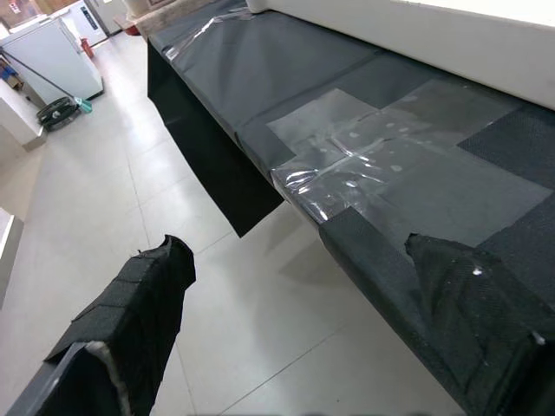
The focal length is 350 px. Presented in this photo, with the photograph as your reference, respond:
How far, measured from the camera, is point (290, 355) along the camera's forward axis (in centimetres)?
84.4

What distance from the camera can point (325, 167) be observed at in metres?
0.18

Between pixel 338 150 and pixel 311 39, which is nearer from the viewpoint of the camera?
pixel 338 150

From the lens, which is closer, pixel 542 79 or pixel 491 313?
pixel 491 313

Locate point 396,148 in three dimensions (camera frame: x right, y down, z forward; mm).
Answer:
(58, -30, 175)

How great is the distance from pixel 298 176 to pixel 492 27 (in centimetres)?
11.9

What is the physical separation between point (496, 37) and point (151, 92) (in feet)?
2.33

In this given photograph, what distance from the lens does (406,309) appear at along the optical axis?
4.54 inches

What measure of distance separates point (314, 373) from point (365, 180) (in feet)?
2.45

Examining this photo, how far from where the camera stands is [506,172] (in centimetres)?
14.0

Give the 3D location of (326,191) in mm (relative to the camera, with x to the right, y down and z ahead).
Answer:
(22, -8, 171)

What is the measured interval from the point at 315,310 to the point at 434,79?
2.534 ft

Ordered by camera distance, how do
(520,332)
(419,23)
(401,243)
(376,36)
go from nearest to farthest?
(520,332) → (401,243) → (419,23) → (376,36)

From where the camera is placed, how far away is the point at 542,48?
0.15 metres

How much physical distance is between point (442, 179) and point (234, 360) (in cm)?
85.5

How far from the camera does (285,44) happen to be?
0.35m

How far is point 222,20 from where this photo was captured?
0.52 meters

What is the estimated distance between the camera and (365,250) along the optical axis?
0.453 feet

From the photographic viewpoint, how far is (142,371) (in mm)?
73

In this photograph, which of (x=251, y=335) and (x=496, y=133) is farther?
(x=251, y=335)

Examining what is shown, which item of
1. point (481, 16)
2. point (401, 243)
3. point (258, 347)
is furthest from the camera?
point (258, 347)

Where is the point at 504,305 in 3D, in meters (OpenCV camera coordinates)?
(0.042, 0.018, 0.065)

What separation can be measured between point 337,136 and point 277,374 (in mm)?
763
